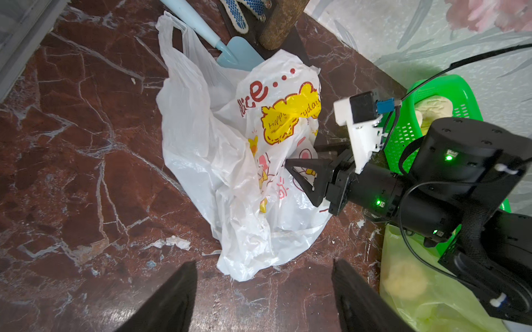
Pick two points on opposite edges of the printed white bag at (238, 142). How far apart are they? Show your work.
Actual size: about 19.9 cm
Endpoints: (162, 149), (315, 137)
Apparent size = sqrt((315 - 162)^2 + (149 - 137)^2) = 153 px
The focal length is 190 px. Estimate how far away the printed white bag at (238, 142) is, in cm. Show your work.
Depth = focal length * actual size / apparent size = 190 * 19.9 / 153 = 24.7 cm
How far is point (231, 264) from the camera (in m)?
0.224
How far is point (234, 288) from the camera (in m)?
0.270
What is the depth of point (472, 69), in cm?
45.3
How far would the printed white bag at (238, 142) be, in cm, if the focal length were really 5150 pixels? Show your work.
Depth = focal length * actual size / apparent size = 5150 * 19.9 / 153 = 669.8 cm
